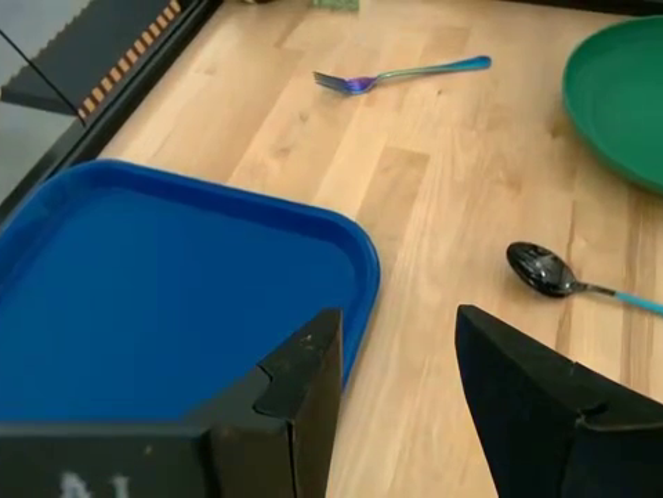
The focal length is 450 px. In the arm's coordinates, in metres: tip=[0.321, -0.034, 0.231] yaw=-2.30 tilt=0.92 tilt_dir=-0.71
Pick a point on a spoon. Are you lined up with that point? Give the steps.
Spoon: at (540, 269)
Where the gripper would land, going straight down: (385, 467)
Gap right in the picture ≈ 0.131 m
Gap up in the picture ≈ 0.142 m
Picture right, in the arm's axes = (cos(yaw), sin(yaw)) = (cos(-2.30), sin(-2.30)) = (-0.666, -0.746)
Picture up, in the arm's axes = (-sin(yaw), cos(yaw)) = (0.746, -0.666)
Move = gap right * picture right + gap up * picture up = 0.131 * (-0.666, -0.746) + 0.142 * (0.746, -0.666) = (0.019, -0.192) m
New position = tip + move = (0.321, -0.034) + (0.019, -0.192) = (0.340, -0.226) m
Length of the move = sqrt(0.019^2 + (-0.192)^2) = 0.193 m
Lined up (within 0.02 m)? 0.193 >= 0.02, so no
